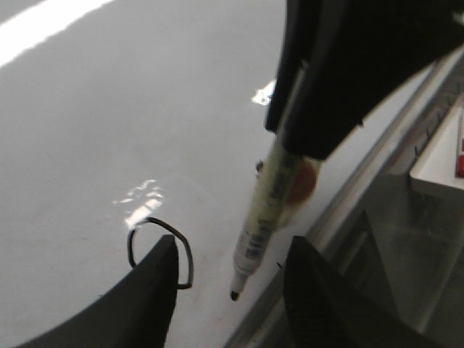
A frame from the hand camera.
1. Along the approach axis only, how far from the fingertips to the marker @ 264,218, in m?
0.05 m
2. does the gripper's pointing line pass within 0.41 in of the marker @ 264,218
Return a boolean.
false
